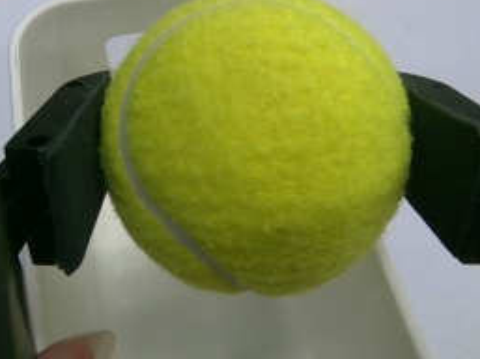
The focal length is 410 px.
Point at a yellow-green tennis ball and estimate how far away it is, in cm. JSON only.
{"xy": [254, 146], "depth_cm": 7.6}
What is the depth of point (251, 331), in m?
0.187
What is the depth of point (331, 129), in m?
0.078
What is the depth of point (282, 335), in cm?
18.6
